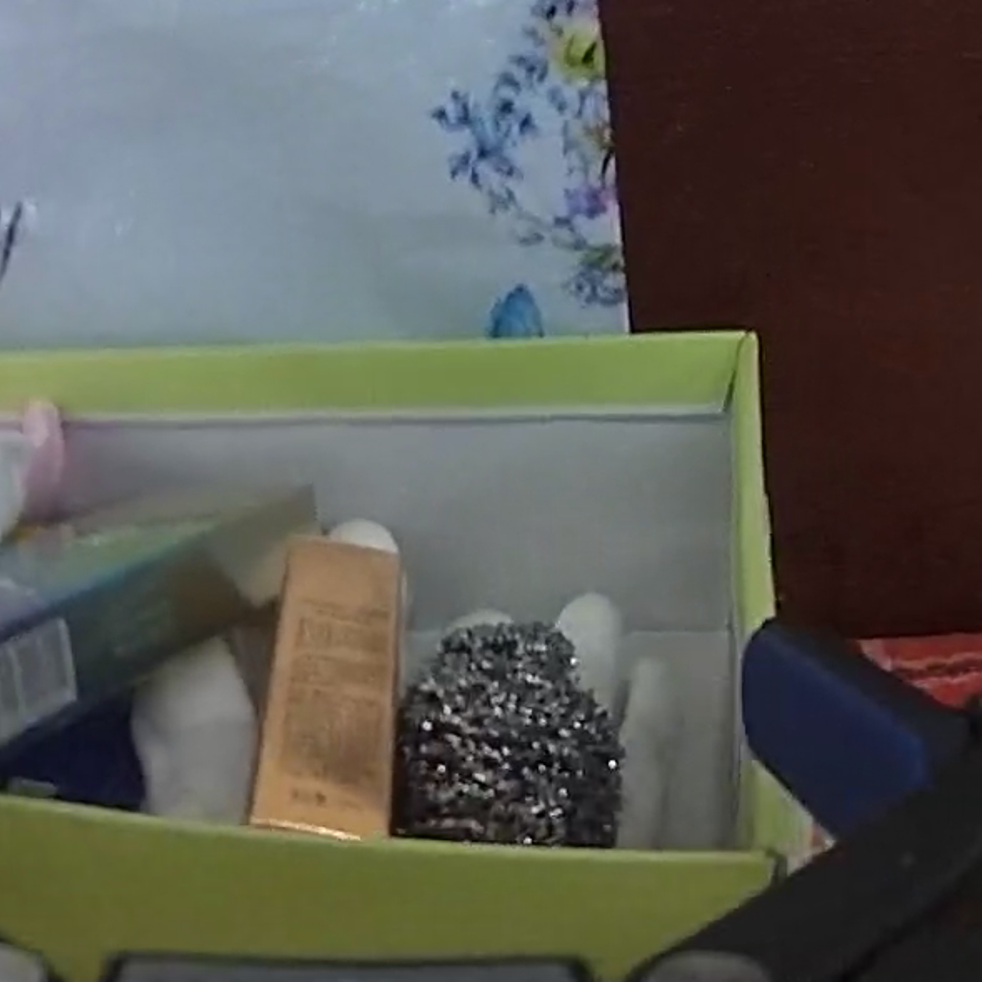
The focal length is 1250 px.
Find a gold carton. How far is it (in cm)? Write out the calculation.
Location: (332, 676)
Endpoints: (265, 672), (398, 682)
Size in pixels = sqrt((398 - 265)**2 + (682 - 672)**2) = 133 px
Physical size ~ 2.5 cm
Distance from the camera = focal length * physical size / size in pixels = 1250 * 2.5 / 133 = 23.5 cm
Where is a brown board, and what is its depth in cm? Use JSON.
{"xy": [974, 109], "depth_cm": 25.9}
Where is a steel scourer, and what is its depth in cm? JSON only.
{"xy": [507, 734], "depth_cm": 21.0}
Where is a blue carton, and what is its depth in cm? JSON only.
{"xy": [40, 626], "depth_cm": 19.8}
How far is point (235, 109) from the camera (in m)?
0.30
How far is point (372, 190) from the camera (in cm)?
30.1
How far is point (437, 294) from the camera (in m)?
0.31
